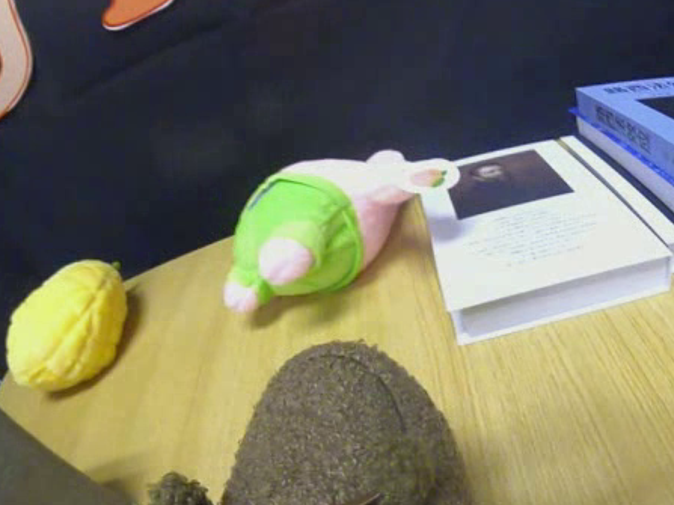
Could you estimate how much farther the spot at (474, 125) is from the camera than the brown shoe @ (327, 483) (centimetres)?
54.4
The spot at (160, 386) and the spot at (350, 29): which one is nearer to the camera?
spot at (160, 386)
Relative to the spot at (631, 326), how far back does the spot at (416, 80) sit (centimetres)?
36.3
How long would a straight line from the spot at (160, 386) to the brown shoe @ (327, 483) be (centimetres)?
36.8
